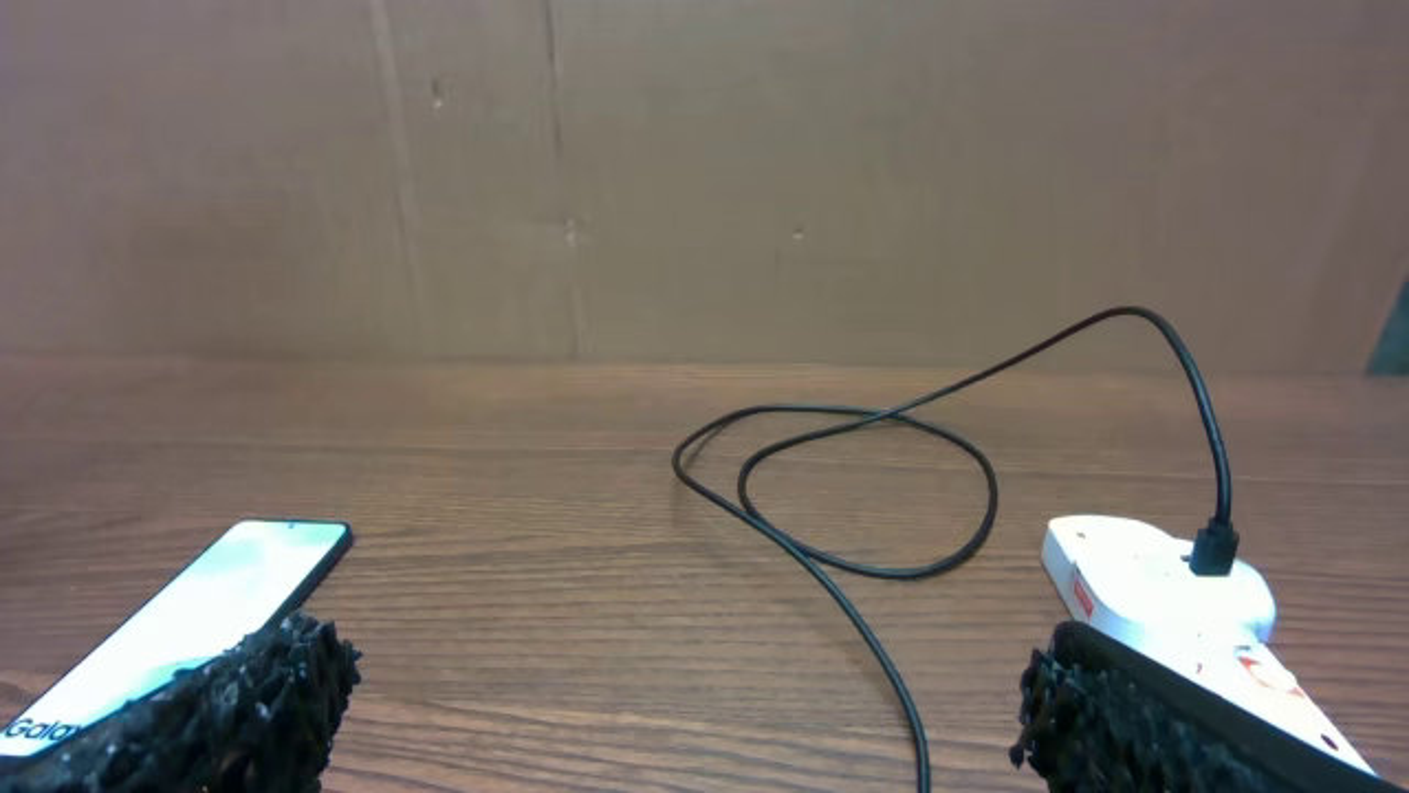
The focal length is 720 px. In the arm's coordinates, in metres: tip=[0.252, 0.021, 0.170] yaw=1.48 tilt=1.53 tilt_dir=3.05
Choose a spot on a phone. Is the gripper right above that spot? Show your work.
Phone: at (252, 576)
Going straight down, the gripper lands: below the image
Offset right in the image ≈ -0.244 m
Offset up in the image ≈ 0.223 m
Image right, in the arm's axes = (cos(yaw), sin(yaw)) = (cos(1.48), sin(1.48)) = (0.091, 0.996)
Image up, in the arm's axes = (-sin(yaw), cos(yaw)) = (-0.996, 0.091)
Move = offset right × image right + offset up × image up = -0.244 × (0.091, 0.996) + 0.223 × (-0.996, 0.091) = (-0.244, -0.223) m
Target = tip + move = (0.252, 0.021) + (-0.244, -0.223) = (0.008, -0.202) m
Length of the move = √((-0.244)² + (-0.223)²) = 0.331 m
Lined up (within 0.02 m)? 0.331 ≥ 0.02, so no
